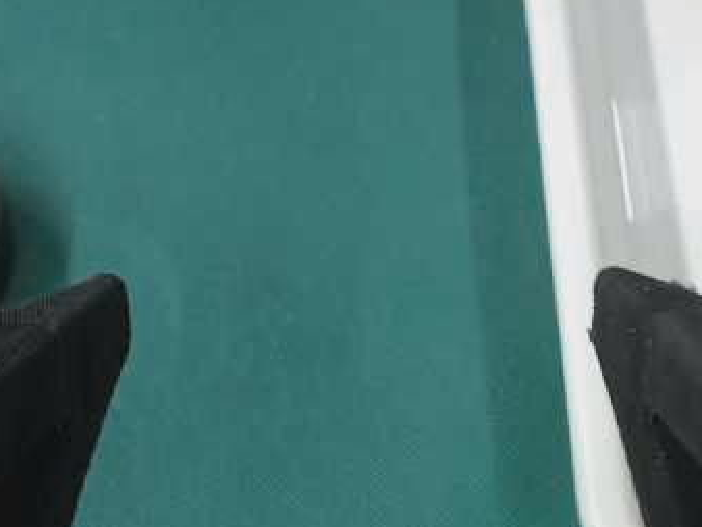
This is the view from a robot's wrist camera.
Query: Give me the range from the camera to the case wall seen at 574,59. (in centimetres) Roughly is fine. Write 'N/A' for anything that's not in the picture.
Result: Roughly 31 cm from the viewpoint.
Query: I need to know if the spot at pixel 590,463 is closer than 10 cm to the camera.
Result: No.
Query: Range to the spot at pixel 273,301 (centimetres)? Roughly is fine.
Result: Depth: 33 cm.
